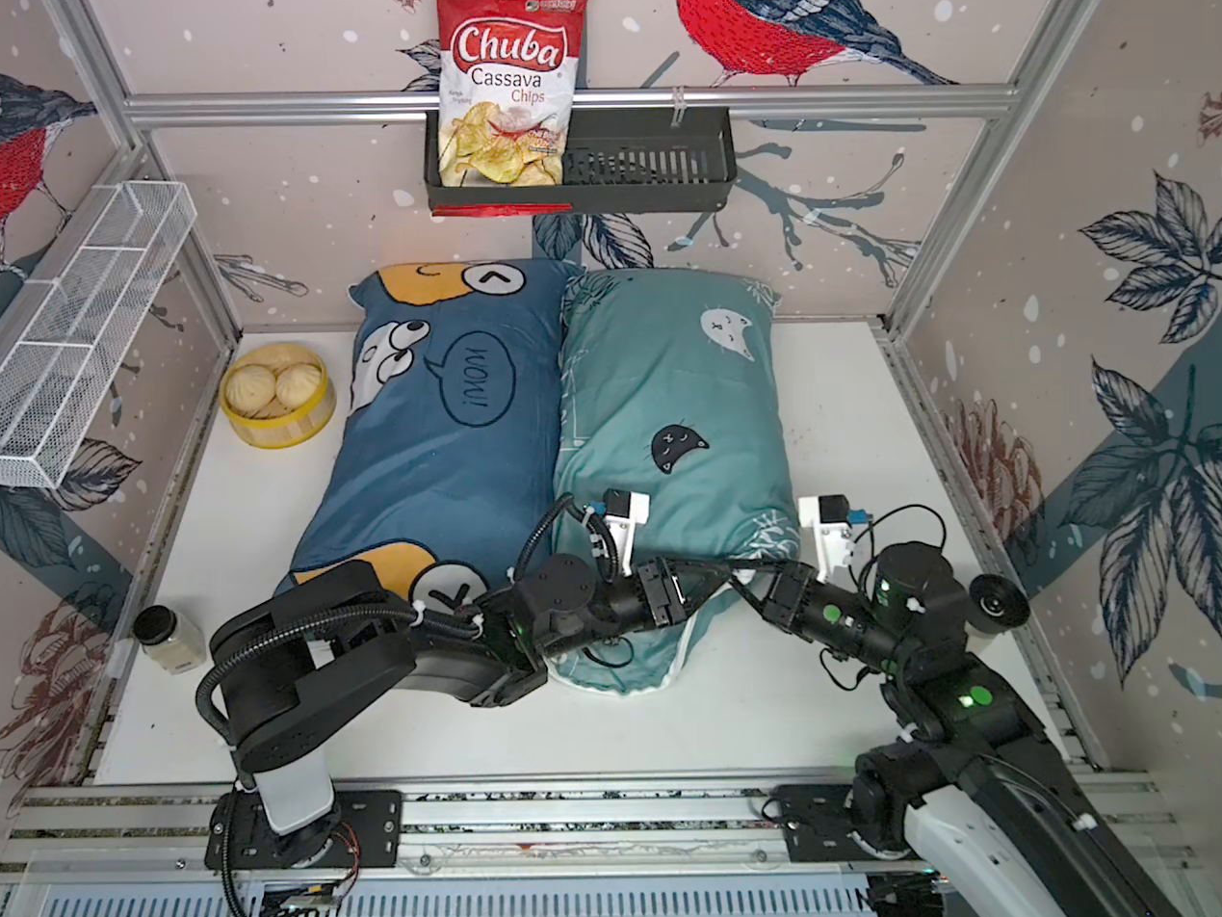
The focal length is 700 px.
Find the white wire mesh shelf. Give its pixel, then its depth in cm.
(11, 434), 70.6 cm
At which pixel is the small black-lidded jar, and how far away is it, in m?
(157, 622), 0.798 m
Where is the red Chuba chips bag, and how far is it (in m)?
(511, 58), 0.842 m
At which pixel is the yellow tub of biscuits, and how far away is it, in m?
(274, 396), 1.086 m
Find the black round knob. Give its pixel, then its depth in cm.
(993, 603), 78.9 cm
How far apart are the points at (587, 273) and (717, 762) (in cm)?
74.0
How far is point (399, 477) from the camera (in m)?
0.874
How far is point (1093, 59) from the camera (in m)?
0.882
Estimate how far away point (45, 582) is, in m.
0.814
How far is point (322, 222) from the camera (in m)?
1.125
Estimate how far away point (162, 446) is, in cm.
112.7
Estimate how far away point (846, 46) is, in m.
0.925
